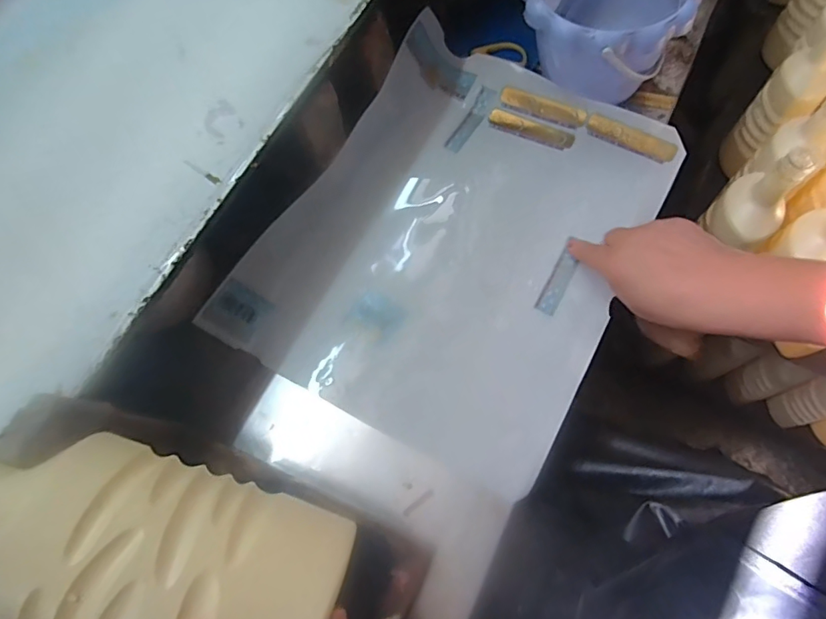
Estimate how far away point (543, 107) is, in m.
0.524
